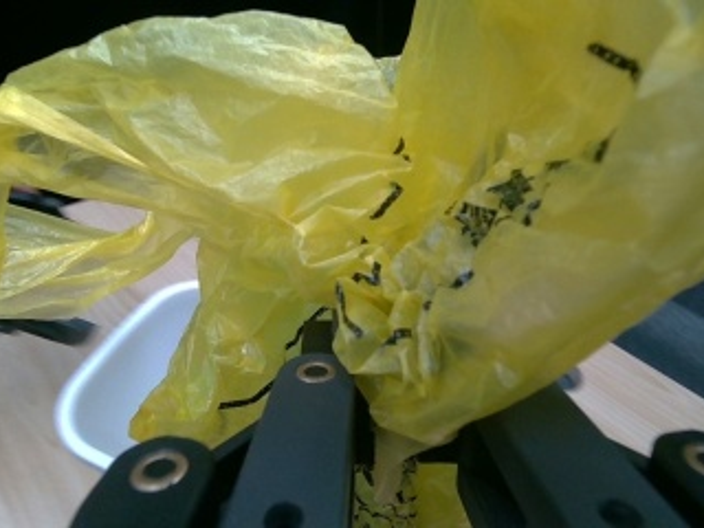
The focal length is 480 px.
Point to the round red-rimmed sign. No round red-rimmed sign in view, so I can't say.
Can you tell how far the point at [56, 372] is from the camera? Reply in plain English. Roughly 0.410 m from the viewpoint.
Estimate the real-world distance between the bin at [124, 368] and the point at [575, 425]. Reply in plain English. I'd say 0.433 m.
